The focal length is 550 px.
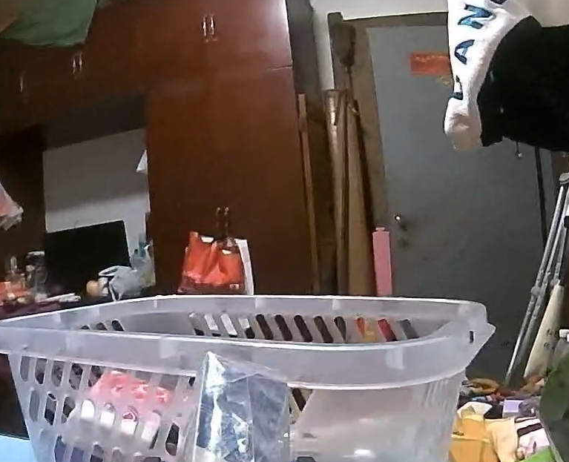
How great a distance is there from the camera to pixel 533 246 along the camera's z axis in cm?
247.9

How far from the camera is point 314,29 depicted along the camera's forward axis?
116.29 inches

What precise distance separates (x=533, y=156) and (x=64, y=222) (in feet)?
8.964

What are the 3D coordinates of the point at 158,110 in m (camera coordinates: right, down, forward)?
(-0.605, -0.608, 2.650)

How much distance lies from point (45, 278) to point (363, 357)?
323.7cm

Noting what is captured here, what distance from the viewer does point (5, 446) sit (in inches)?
17.05

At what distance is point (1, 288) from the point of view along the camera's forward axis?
2893mm

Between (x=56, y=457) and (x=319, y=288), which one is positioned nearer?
(x=56, y=457)

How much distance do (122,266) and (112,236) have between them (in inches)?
11.57

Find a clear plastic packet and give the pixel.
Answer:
(228, 437)

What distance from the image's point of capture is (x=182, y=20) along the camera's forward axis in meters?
2.616

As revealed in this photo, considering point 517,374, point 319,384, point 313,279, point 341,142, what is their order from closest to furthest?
point 319,384 < point 517,374 < point 313,279 < point 341,142

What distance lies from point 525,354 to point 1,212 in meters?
2.910

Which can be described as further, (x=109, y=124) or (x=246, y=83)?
(x=109, y=124)

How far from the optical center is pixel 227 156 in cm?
254.0

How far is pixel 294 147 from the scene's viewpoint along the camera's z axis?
8.060 feet

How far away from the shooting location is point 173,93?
2.625 m

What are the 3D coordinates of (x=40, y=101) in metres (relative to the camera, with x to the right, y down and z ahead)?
(-1.341, -0.778, 2.863)
